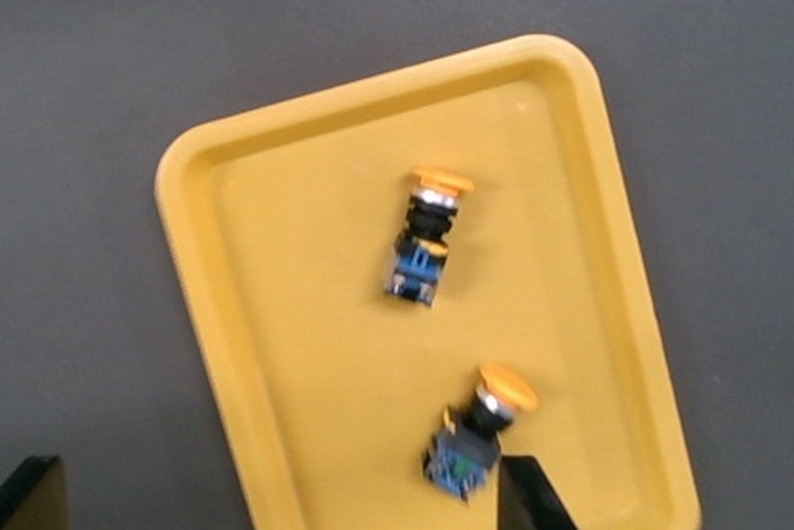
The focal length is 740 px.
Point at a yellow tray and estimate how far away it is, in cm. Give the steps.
Location: (282, 199)
Edge pixels: (218, 403), (646, 286)
Apparent span = sqrt((646 - 218)**2 + (403 - 286)**2) = 444 px
Real span ~ 26.9 cm
Depth = focal length * real span / apparent span = 740 * 26.9 / 444 = 44.8 cm
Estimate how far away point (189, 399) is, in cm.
48.2
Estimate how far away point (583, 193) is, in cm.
45.1
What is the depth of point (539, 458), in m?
0.473
